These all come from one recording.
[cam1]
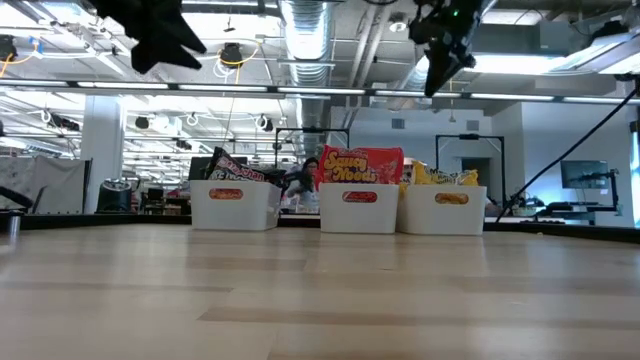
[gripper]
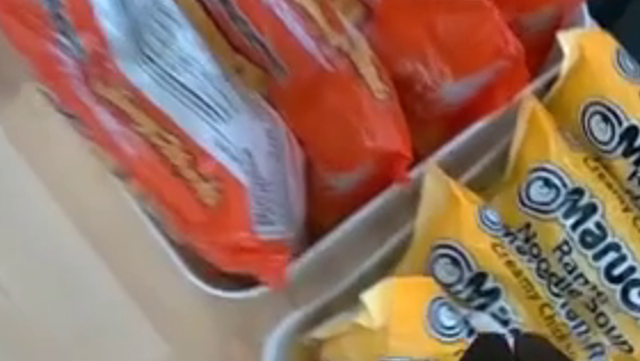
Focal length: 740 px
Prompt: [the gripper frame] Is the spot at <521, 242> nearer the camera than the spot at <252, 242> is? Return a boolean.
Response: False

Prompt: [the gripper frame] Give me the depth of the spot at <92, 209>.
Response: Depth: 37.9 centimeters.

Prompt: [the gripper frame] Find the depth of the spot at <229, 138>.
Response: It's 24.1 centimeters away.

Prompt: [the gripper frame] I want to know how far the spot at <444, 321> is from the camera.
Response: Close to 23.5 centimeters.

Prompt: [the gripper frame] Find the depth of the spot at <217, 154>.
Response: Somewhere near 23.5 centimeters.

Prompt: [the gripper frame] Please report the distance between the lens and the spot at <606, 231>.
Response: I'd estimate 26.3 centimeters.

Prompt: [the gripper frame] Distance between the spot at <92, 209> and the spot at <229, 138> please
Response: Roughly 16.3 centimeters in a straight line.

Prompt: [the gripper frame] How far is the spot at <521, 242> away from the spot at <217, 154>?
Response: roughly 11.6 centimeters

